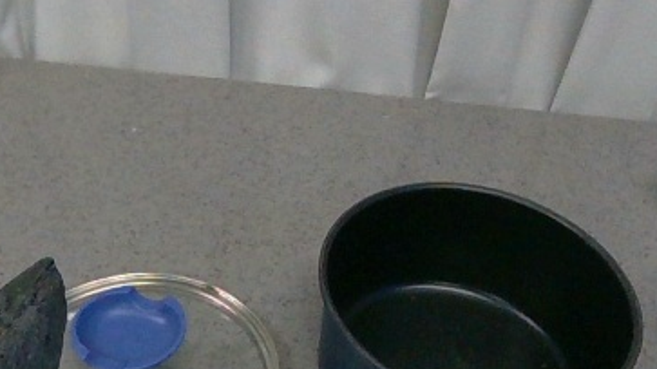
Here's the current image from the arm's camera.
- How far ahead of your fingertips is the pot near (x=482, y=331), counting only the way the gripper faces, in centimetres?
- Approx. 26.0 cm
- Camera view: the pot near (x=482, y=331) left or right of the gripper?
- Right
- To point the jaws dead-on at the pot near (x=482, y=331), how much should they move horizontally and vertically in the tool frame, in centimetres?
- Right 10.9 cm, then down 25.8 cm
